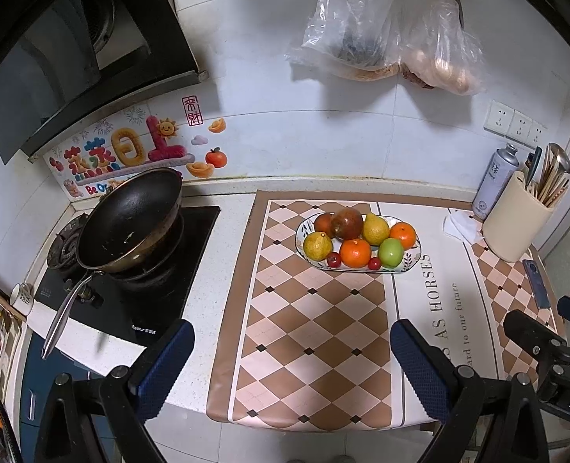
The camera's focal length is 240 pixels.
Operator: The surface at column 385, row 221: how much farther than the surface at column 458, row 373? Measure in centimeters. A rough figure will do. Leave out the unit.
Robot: 43
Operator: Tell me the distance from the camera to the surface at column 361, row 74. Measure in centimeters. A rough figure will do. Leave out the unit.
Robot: 38
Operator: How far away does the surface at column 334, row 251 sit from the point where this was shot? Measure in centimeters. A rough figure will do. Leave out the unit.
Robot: 51
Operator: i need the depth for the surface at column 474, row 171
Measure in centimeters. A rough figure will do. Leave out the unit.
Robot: 53
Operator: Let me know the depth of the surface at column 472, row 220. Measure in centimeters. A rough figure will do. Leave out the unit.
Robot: 54
